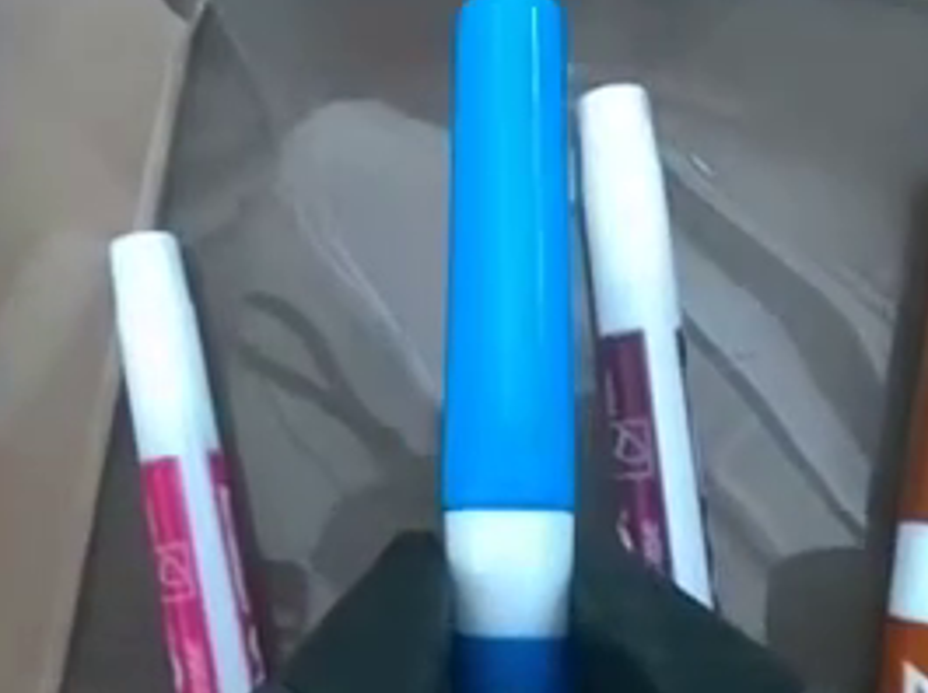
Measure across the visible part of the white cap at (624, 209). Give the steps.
Physical size ≈ 3.0 cm
Edge pixels: (610, 85), (639, 329)
Size in pixels = √((639 − 610)² + (329 − 85)²) = 246 px
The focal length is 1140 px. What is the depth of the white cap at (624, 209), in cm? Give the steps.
Distance = focal length × physical size ÷ size in pixels = 1140 × 3.0 ÷ 246 = 13.9 cm
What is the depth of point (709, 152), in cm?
14.7
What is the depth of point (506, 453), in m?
0.098
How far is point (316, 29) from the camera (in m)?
0.153
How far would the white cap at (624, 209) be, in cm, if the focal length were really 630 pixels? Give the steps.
Distance = focal length × physical size ÷ size in pixels = 630 × 3.0 ÷ 246 = 7.7 cm
